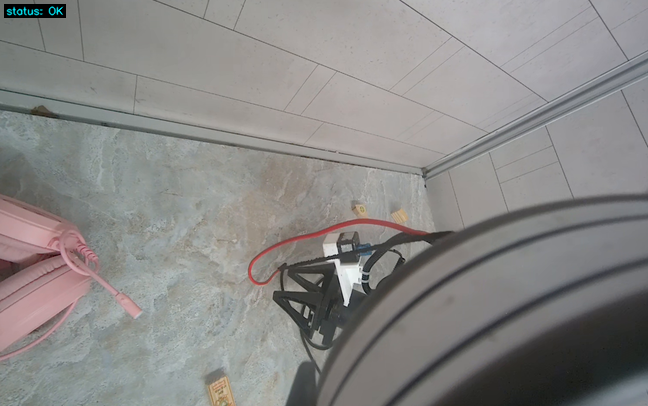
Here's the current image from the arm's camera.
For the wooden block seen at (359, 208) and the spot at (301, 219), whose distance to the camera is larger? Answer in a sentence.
Between the wooden block seen at (359, 208) and the spot at (301, 219), the more distant from the lens is the wooden block seen at (359, 208).
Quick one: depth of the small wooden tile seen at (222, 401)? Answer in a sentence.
In camera coordinates, the small wooden tile seen at (222, 401) has a depth of 398 mm.
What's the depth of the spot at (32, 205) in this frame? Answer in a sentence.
The camera sees the spot at (32, 205) at a depth of 355 mm.
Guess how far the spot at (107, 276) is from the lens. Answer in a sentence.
Measured from the camera, the spot at (107, 276) is 377 mm away.
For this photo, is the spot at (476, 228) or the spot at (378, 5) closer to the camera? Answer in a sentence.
Of the spot at (476, 228) and the spot at (378, 5), the shallower in depth is the spot at (476, 228).
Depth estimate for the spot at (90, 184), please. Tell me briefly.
The scene depth at the spot at (90, 184) is 397 mm.
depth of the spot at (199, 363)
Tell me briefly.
The depth of the spot at (199, 363) is 407 mm.
